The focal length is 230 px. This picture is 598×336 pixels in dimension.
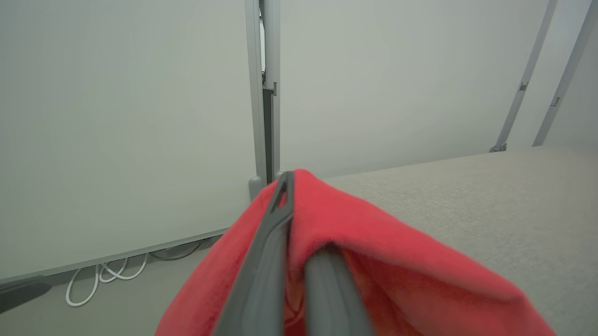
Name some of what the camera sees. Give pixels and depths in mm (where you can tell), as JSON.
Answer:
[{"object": "red fabric", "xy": [374, 242]}, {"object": "pale wall panel", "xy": [117, 117], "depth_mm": 470}]

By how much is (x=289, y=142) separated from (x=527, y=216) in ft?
1.682

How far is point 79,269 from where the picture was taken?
63.1 centimetres

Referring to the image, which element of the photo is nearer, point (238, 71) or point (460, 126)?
point (238, 71)

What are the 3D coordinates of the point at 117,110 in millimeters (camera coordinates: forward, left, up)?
(466, 374, 117)

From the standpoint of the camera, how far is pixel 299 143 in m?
0.670

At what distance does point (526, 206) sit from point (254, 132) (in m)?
0.557

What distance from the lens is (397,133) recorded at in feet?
2.622

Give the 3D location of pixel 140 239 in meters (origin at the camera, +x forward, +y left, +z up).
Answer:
(0.605, 0.422, -0.198)

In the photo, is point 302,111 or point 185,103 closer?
point 185,103

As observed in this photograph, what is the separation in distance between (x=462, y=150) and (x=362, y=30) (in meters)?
0.743

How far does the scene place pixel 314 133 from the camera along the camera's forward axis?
67.2 cm

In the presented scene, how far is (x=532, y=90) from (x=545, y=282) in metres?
1.151

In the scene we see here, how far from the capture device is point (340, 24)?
1.842 feet

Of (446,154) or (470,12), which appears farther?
(446,154)

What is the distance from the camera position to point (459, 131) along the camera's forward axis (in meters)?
0.921

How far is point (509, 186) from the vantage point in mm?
387

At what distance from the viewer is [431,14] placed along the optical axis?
0.636 m
